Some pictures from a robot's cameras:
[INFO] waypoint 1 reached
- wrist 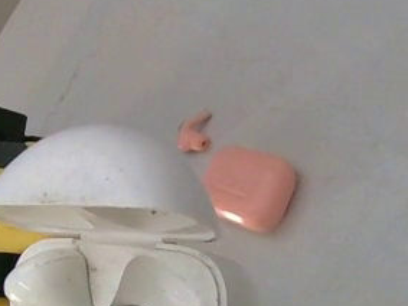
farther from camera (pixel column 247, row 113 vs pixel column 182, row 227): Pixel column 247, row 113
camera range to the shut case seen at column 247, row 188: 32.9 centimetres
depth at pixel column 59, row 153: 9.1 centimetres
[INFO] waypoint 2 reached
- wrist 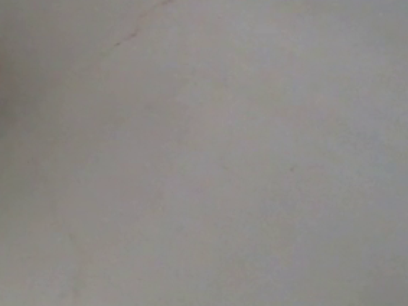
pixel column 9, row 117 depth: 29.0 centimetres
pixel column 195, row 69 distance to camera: 24.3 centimetres
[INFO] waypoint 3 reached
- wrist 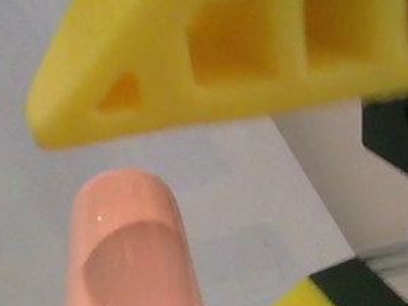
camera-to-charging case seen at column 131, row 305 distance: 7.4 centimetres
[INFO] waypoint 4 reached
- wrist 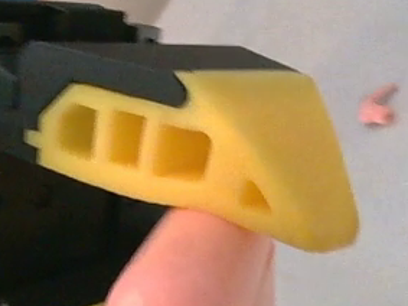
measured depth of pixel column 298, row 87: 9.9 centimetres
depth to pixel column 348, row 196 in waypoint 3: 83.0 centimetres
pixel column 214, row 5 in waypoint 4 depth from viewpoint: 62.1 centimetres
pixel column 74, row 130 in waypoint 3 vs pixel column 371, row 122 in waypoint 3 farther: Pixel column 371, row 122 in waypoint 3
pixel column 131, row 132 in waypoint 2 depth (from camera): 25.3 centimetres
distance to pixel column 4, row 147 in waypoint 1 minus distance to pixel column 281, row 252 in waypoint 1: -19.5 centimetres
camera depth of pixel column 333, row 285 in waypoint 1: 29.7 centimetres
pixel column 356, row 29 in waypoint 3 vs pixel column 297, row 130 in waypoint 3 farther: Pixel column 297, row 130 in waypoint 3
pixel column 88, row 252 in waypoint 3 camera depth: 8.4 centimetres
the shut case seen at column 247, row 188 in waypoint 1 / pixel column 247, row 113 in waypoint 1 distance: 6.6 centimetres
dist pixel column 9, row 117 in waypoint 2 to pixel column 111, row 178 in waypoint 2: 7.7 centimetres
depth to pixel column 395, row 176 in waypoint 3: 79.3 centimetres
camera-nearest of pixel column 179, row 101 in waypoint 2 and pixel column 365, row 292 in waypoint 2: Pixel column 365, row 292 in waypoint 2
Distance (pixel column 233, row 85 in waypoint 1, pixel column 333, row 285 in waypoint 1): 15.6 centimetres
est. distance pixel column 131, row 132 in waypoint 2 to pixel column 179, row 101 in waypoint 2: 2.6 centimetres
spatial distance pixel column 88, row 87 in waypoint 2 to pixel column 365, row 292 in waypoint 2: 15.2 centimetres
